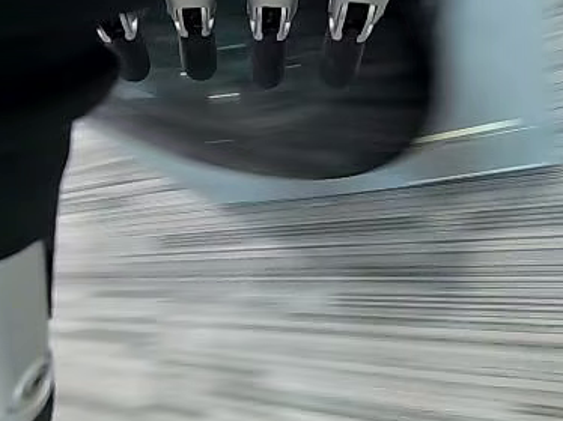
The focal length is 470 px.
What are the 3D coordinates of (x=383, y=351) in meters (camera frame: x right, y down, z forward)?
(0.125, 0.174, 0.621)

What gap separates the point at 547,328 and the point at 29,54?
1.970ft

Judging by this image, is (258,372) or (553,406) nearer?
(553,406)

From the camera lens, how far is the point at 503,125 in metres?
0.447

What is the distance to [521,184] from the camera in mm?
607

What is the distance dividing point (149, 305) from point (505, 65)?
0.698 meters

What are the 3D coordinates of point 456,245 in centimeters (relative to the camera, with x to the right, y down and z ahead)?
(21.6, 4.2, 62.3)

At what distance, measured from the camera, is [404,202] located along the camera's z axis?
2.226 feet

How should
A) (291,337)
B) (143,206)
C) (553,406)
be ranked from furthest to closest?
(143,206)
(291,337)
(553,406)

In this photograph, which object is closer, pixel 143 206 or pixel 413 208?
pixel 413 208

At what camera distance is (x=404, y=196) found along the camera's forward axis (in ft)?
2.237

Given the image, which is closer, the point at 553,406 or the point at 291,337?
the point at 553,406

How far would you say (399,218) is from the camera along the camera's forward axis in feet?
2.204

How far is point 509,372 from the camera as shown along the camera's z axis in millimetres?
549

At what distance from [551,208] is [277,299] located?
0.371m

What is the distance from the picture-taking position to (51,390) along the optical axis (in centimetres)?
7.7

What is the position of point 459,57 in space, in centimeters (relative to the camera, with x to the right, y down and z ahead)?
(13.5, -11.8, 37.5)

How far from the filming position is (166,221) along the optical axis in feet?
3.036

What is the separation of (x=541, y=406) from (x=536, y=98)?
31.7 cm

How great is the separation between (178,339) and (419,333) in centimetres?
39.7

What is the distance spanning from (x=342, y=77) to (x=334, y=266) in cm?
53.4

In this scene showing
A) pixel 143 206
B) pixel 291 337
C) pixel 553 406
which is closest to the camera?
pixel 553 406

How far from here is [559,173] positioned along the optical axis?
591 millimetres
